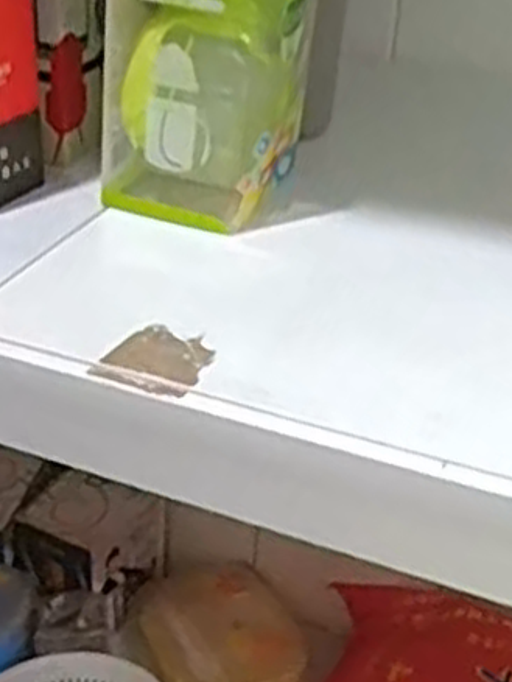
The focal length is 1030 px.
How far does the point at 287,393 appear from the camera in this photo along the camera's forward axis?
1.367ft

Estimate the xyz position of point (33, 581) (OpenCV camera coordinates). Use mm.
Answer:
(-218, 235, 978)

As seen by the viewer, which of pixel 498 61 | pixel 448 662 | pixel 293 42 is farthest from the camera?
pixel 448 662

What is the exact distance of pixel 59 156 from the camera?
0.602 metres

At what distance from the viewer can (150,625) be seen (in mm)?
1024

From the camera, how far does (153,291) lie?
19.15 inches

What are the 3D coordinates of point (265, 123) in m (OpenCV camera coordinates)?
(0.003, -0.109, 0.553)

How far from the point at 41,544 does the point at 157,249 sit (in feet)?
1.888

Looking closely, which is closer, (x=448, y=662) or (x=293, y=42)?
(x=293, y=42)

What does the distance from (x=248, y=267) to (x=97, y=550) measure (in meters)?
0.580

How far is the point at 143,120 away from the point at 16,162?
8.4cm

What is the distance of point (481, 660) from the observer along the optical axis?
0.905 meters

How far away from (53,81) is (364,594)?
2.072ft

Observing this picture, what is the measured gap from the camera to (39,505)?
1.018 metres

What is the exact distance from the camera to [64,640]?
0.940 metres

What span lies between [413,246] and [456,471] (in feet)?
0.564

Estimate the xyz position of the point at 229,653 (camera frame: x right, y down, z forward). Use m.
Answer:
(-0.024, 0.295, 0.953)

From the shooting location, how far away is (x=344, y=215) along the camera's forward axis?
0.553 m

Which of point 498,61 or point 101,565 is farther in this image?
point 101,565

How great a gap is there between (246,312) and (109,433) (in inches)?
3.25

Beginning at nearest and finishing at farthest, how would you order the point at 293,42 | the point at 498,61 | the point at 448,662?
the point at 293,42 → the point at 498,61 → the point at 448,662

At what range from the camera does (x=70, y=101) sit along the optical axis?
1.997ft

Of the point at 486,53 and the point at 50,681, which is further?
the point at 50,681
